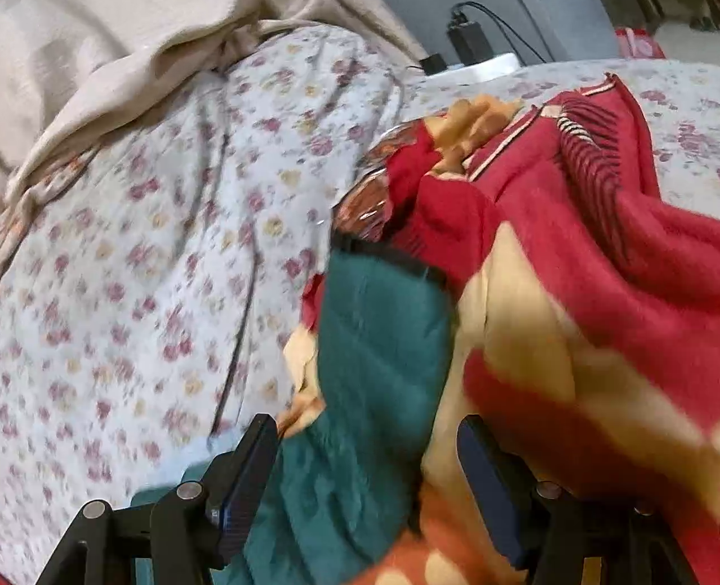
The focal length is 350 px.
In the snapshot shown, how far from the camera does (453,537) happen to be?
16.5 cm

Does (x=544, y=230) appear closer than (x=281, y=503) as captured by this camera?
Yes

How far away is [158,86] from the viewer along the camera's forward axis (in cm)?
34.6

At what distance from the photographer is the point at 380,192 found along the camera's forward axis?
0.347 metres

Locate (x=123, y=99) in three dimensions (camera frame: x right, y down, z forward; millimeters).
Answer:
(-296, -258, 317)

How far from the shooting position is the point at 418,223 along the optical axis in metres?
0.251

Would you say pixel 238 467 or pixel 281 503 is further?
pixel 281 503

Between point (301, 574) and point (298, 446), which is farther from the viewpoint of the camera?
point (298, 446)

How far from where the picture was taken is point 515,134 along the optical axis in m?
0.246

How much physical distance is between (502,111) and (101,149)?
1.662ft

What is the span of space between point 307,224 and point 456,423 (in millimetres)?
315

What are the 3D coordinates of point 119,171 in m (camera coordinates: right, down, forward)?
(-0.329, -0.179, 0.377)

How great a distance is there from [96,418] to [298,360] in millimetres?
340

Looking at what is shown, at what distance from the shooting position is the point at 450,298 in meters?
0.169

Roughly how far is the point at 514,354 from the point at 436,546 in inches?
5.59

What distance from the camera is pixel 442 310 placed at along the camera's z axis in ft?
0.542

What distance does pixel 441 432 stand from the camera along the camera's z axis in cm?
15.5
